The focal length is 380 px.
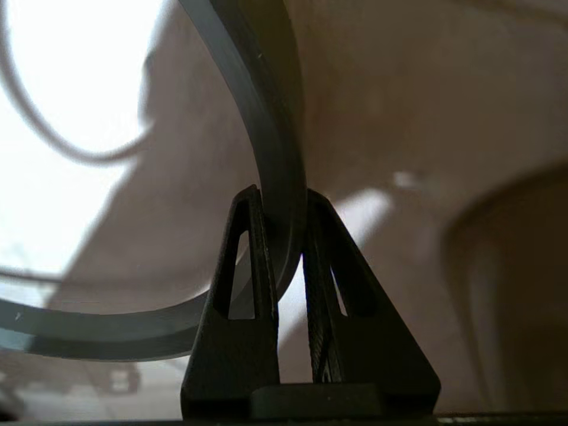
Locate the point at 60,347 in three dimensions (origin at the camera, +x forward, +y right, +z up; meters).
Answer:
(0.196, -0.121, -0.072)

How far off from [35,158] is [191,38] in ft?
0.305

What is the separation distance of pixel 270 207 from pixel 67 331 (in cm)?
15.1

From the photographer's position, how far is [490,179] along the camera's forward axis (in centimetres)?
16.3

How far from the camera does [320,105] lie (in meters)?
0.148

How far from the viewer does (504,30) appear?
124 mm

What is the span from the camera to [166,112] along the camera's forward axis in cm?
14.5

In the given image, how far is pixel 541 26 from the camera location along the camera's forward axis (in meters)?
0.124

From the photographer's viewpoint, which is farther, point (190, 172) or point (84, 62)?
point (190, 172)

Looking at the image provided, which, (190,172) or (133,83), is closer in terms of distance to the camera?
(133,83)

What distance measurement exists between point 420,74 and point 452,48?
0.012 metres

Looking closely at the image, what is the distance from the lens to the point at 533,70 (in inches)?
5.33

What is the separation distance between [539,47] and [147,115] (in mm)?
137

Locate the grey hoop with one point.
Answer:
(274,148)

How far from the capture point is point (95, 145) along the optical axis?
0.511 feet

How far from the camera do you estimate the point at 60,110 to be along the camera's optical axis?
14.1 cm

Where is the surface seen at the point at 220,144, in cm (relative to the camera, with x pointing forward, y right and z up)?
(15.8, -2.7, 2.9)
